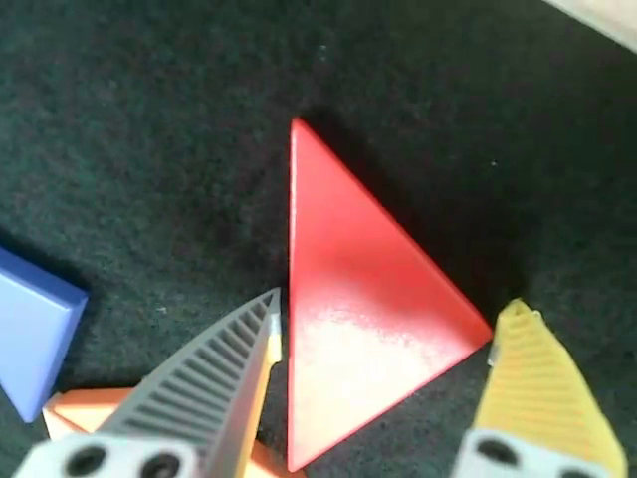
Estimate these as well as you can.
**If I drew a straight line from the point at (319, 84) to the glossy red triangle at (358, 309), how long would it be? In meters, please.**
About 0.050 meters

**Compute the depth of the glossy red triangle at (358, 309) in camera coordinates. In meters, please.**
About 0.104 meters

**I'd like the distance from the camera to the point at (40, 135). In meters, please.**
About 0.103 meters

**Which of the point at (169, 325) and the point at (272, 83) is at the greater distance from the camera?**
The point at (169, 325)

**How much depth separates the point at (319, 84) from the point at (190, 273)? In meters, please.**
About 0.020 meters

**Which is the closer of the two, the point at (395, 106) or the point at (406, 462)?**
The point at (395, 106)

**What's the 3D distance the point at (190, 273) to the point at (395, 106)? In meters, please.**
About 0.062 meters

